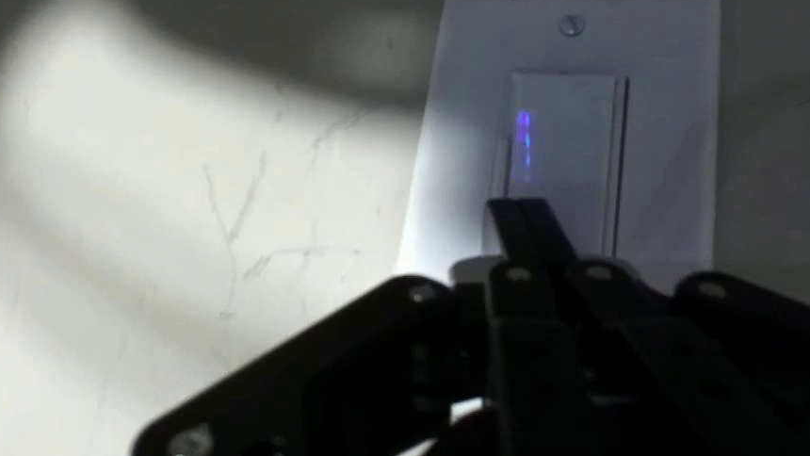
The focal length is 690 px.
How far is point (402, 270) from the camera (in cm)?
19.4
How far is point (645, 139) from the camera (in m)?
0.187
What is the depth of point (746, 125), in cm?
18.4
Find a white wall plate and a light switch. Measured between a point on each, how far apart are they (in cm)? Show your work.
White wall plate: pixel (668, 126), depth ~ 18.7 cm
Light switch: pixel (567, 137), depth ~ 19.3 cm
Gap across the image ~ 2.6 cm
Depth gap = 19.3 - 18.7 = 0.6 cm
Straight-line distance = sqrt(gap across the image**2 + depth gap**2) = sqrt(2.6**2 + 0.6**2) = 2.7 cm
